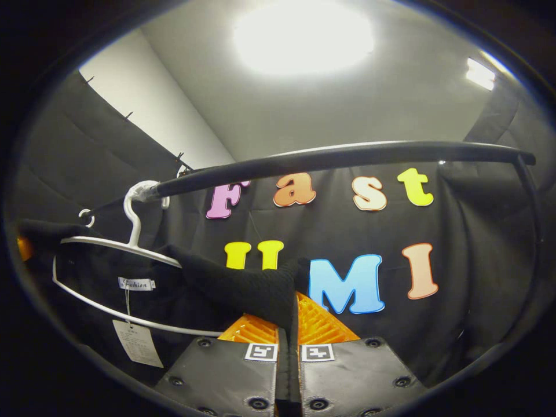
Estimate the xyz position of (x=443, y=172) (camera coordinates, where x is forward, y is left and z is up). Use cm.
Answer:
(72.5, -92.9, 24.1)

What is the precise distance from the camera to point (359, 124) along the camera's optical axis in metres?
1.813

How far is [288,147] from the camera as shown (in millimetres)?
2365

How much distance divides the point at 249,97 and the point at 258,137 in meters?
0.667

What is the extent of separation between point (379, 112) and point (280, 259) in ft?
6.529

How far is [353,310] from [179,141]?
2220 mm

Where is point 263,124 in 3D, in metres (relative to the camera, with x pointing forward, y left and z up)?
(2.061, 0.194, 1.157)

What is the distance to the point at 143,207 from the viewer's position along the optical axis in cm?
92.5

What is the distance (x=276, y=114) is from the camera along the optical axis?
1.902 meters

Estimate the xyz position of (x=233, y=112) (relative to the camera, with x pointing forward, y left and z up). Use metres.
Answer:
(1.915, 0.555, 1.299)

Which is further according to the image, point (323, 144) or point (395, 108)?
point (323, 144)

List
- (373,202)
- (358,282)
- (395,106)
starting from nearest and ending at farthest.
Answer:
(358,282) → (373,202) → (395,106)

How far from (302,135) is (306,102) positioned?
1.758 ft

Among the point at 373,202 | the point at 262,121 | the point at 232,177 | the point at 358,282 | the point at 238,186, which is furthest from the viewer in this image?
the point at 262,121

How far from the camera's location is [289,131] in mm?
2124

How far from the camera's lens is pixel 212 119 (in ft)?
6.710

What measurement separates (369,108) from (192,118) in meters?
2.057

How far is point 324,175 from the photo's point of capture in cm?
97.5

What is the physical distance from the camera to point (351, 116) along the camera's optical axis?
5.678 ft

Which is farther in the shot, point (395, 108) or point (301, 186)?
point (395, 108)

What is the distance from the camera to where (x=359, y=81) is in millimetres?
1288

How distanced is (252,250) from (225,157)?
2078mm
